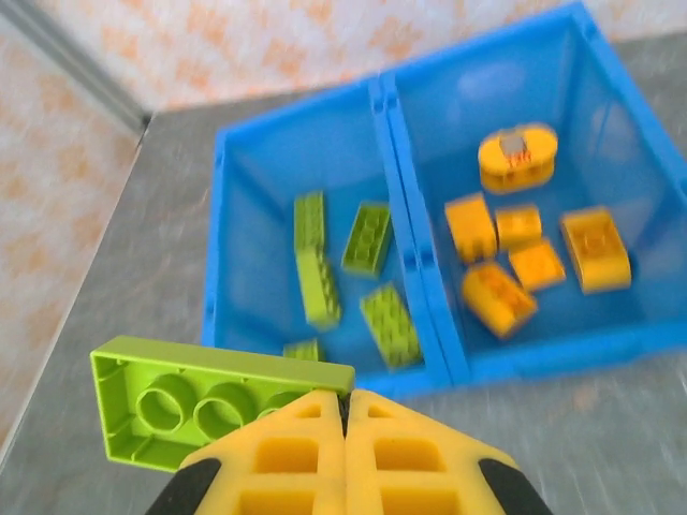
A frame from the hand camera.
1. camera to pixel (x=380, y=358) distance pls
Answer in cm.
34.6 cm
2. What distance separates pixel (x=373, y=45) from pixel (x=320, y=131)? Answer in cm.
17.3 cm
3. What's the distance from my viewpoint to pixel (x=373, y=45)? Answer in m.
0.474 m
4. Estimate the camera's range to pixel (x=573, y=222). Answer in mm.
322 mm
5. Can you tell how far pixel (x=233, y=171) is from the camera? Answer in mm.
365 mm
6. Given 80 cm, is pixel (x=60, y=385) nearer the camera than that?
yes
